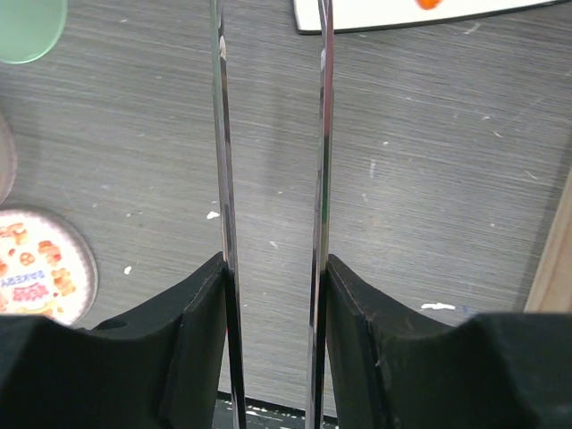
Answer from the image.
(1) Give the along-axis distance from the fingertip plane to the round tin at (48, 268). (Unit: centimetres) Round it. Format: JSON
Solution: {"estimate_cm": 10}
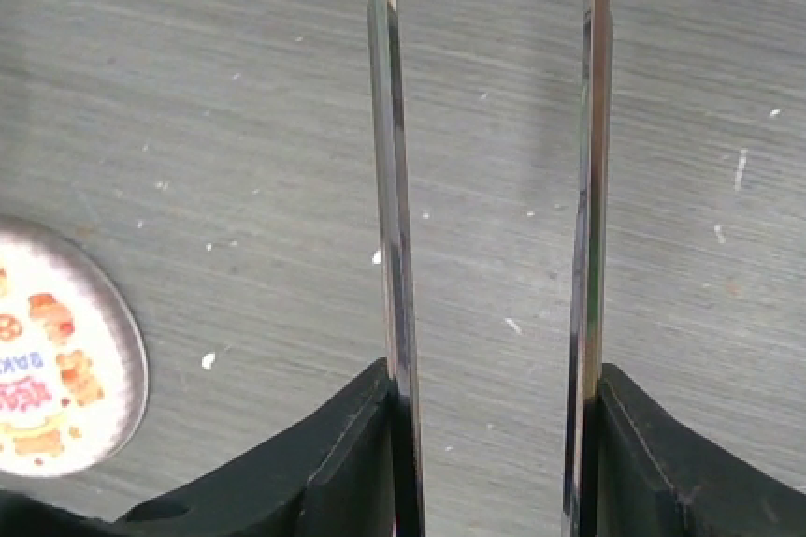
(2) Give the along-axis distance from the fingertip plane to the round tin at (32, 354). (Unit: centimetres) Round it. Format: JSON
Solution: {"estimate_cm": 12}
